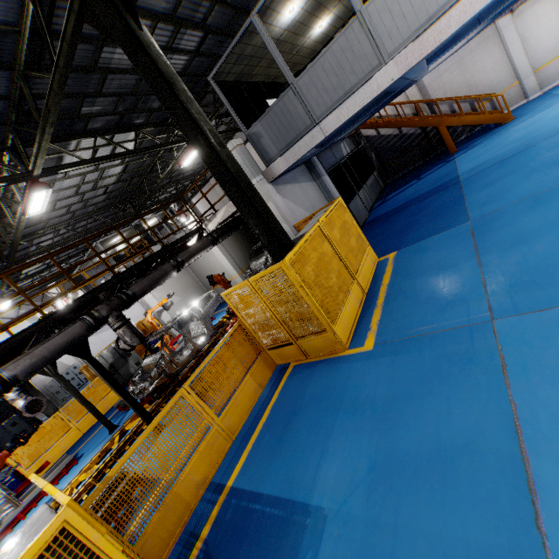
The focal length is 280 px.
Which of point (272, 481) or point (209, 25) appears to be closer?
point (272, 481)

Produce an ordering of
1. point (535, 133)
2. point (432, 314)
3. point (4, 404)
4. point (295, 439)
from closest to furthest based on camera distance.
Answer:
1. point (295, 439)
2. point (432, 314)
3. point (535, 133)
4. point (4, 404)

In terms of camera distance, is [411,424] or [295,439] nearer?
[411,424]

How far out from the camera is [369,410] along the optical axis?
407 cm

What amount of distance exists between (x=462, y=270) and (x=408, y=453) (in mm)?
3816

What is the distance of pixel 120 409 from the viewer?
1144cm

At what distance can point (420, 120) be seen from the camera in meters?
14.1

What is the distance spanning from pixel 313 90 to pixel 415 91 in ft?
38.6

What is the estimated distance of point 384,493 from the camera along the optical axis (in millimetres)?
3023

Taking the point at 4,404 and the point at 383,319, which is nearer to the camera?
the point at 383,319

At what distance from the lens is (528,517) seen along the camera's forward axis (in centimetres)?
224

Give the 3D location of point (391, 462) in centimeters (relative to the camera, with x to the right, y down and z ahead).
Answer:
(131, 213, 326)

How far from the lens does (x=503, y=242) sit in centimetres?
546

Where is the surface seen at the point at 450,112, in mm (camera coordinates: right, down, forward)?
(9355, -9164, 15312)

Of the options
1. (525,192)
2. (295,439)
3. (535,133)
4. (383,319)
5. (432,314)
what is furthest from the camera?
(535,133)

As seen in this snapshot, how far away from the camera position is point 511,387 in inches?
124

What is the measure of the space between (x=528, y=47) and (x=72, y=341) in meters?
21.5

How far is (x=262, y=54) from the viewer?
29.1ft

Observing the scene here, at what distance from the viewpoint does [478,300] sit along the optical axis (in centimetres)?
459

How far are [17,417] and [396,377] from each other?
20214 mm

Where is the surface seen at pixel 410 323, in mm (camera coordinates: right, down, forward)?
(2407, 808, 5117)

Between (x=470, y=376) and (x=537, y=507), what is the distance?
147 cm

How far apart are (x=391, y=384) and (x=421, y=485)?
4.75ft
